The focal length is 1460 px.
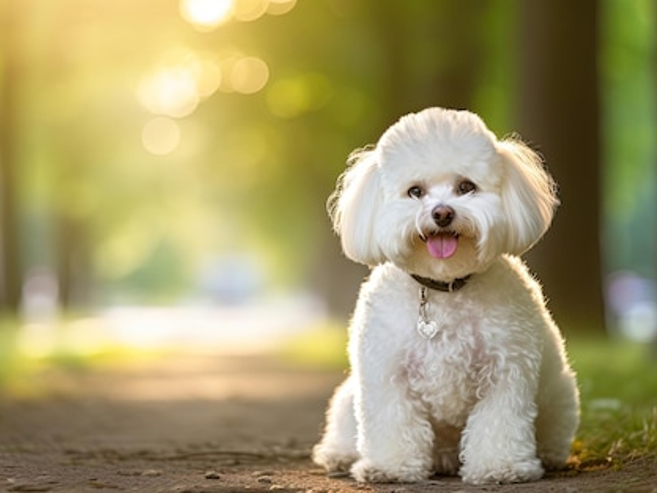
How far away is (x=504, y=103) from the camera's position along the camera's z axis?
83.8 feet

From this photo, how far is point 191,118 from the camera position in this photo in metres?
40.0

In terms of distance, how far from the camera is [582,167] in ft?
58.4

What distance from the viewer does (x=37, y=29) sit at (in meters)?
34.8

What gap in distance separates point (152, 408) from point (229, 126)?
78.6ft

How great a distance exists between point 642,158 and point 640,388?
23.3 m

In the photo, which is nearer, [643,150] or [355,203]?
[355,203]

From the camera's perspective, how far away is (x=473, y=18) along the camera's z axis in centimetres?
2424

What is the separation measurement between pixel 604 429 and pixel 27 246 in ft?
183

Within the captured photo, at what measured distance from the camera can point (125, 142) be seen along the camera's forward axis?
145ft

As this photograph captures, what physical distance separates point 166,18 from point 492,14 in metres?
11.4

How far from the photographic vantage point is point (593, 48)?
17726 mm

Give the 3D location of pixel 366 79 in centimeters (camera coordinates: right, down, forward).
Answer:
(70, -311, 2723)

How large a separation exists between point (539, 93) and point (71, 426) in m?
8.78

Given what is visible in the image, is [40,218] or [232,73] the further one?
[40,218]

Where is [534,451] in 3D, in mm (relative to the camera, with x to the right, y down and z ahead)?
(881, 874, 6244)

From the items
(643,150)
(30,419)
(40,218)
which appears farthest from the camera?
(40,218)

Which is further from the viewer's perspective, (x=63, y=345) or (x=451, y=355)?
(x=63, y=345)

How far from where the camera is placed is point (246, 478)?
6689 millimetres

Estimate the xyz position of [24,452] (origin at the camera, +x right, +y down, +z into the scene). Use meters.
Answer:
(-1.67, 1.14, 8.05)

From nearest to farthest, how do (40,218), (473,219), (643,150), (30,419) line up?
1. (473,219)
2. (30,419)
3. (643,150)
4. (40,218)

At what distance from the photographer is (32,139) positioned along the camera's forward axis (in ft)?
128

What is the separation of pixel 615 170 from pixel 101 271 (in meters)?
45.8
